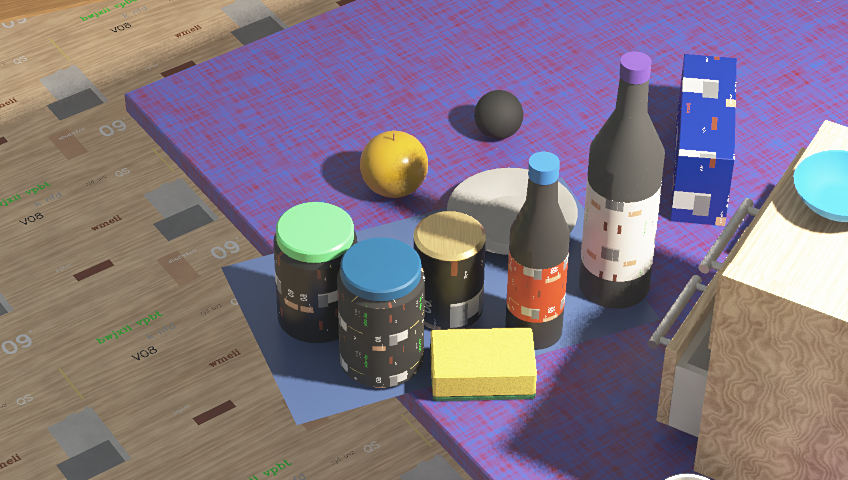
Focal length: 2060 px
[INFO] viewer distance to the ball: 2.3 m.
[INFO] spatial distance the ball at (498, 114) to the bottle at (539, 256): 0.3 m.
